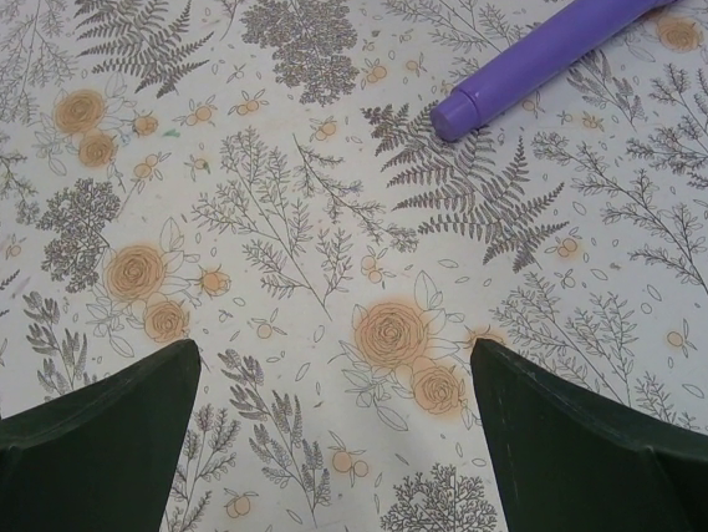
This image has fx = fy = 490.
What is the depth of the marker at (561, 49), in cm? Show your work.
Real span ≈ 3.3 cm
Opposite edges: (544, 22), (571, 64)
Apparent span = √((571 - 544)² + (64 - 22)²) = 50 px
Distance from the camera = focal length · real span / apparent span = 490 · 3.3 / 50 = 32.3 cm
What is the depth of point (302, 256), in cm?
31.3
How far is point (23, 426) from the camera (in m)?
0.083
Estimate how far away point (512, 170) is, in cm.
32.1
